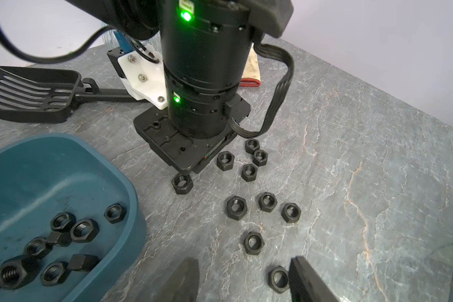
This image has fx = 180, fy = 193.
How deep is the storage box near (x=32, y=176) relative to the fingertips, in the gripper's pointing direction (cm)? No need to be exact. Roughly 11 cm.
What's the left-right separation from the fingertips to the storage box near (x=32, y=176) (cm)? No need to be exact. Left 23 cm.
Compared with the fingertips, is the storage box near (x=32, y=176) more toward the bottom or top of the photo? Top.
